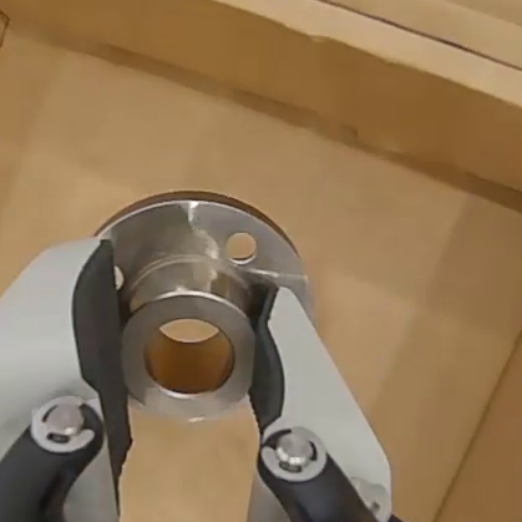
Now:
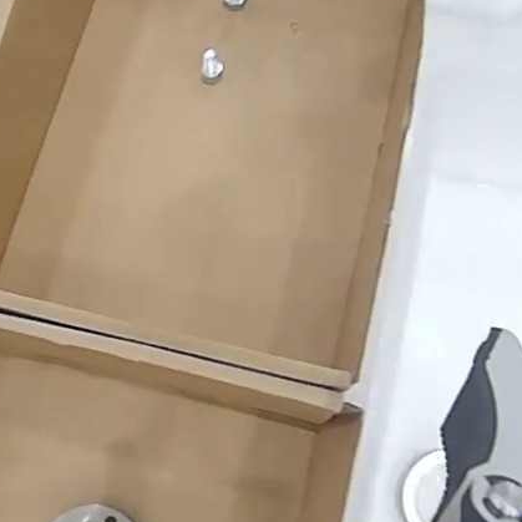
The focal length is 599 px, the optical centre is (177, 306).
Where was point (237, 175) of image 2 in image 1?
out of view
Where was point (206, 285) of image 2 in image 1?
out of view
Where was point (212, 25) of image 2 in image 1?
out of view
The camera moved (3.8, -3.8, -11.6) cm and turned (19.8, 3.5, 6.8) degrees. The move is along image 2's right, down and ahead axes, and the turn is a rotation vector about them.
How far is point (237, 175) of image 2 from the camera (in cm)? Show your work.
Same point in image 1: out of view, so can't triangulate
Depth: about 35.2 cm
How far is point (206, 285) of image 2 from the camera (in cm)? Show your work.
Same point in image 1: out of view, so can't triangulate
Depth: about 33.7 cm
